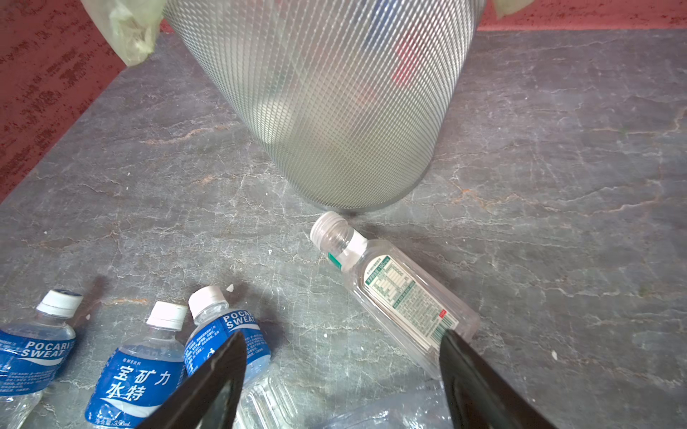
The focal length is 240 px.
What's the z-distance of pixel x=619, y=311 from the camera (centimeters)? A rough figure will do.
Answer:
21 cm.
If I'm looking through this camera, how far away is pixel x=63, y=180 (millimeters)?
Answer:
428 mm.
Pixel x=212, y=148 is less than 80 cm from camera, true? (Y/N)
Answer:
Y.
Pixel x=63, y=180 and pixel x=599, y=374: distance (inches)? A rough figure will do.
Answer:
30 in.
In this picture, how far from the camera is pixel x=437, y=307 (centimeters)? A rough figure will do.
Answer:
19 cm.
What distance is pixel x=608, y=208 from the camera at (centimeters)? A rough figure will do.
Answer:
25 cm.
